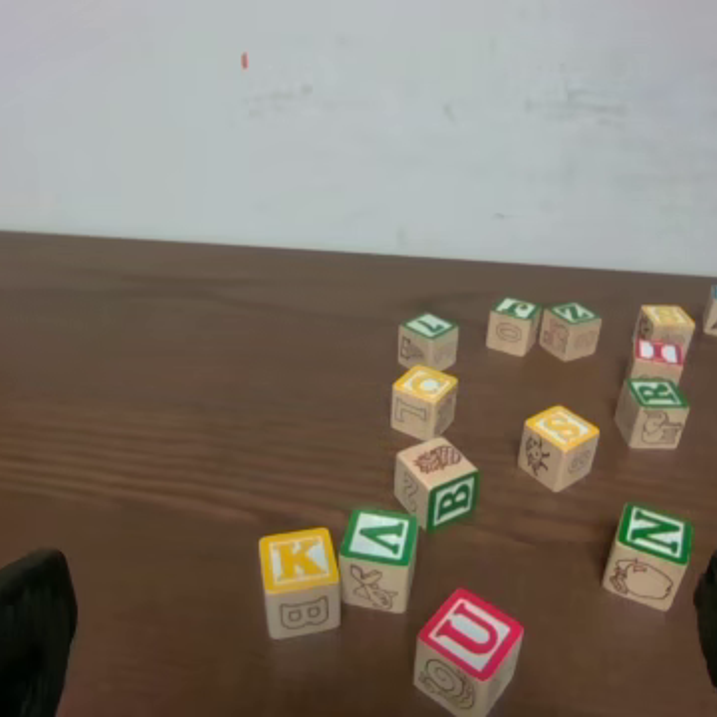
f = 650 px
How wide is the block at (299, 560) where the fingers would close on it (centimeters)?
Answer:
Maybe 3.0 cm.
